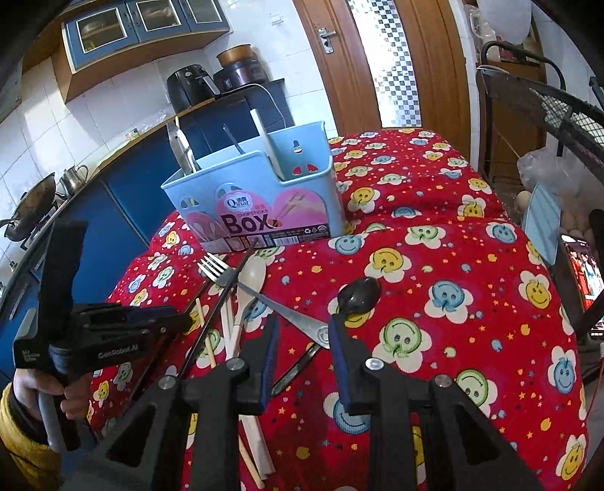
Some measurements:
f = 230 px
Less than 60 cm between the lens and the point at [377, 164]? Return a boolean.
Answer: True
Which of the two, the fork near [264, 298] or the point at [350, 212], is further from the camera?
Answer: The point at [350, 212]
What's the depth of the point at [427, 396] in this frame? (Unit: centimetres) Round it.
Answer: About 6 cm
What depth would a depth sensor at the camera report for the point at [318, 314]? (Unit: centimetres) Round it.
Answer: About 17 cm
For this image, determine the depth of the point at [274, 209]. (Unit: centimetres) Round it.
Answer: About 22 cm
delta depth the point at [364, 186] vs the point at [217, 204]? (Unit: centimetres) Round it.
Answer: About 5 cm
